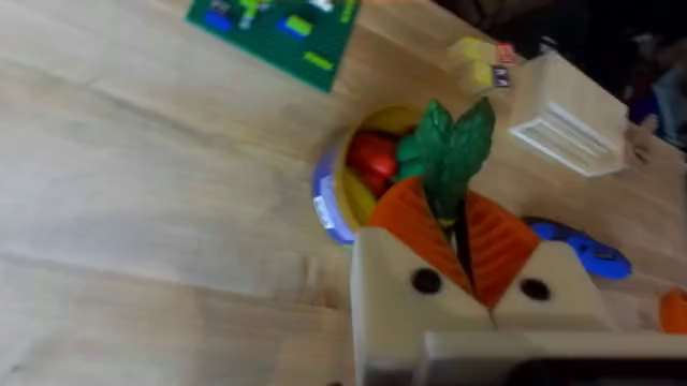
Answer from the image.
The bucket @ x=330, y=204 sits 36.9cm from the camera.
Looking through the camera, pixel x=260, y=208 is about 39.7cm away.
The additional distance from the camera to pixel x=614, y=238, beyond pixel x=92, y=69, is 29.4cm.
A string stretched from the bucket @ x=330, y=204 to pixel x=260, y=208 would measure 7.7cm.
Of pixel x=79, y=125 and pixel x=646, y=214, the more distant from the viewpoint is pixel x=646, y=214.
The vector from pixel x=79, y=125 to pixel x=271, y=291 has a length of 22.6cm.
